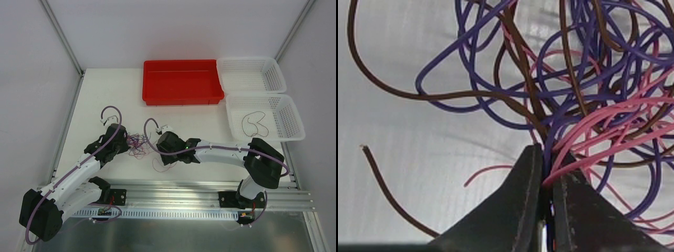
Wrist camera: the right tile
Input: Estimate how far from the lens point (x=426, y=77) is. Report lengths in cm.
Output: 20.6
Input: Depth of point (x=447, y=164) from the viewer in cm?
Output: 21.6
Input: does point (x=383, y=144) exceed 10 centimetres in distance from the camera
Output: Yes.
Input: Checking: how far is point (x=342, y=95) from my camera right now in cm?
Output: 20.3
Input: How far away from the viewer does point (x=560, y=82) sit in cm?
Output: 20.7
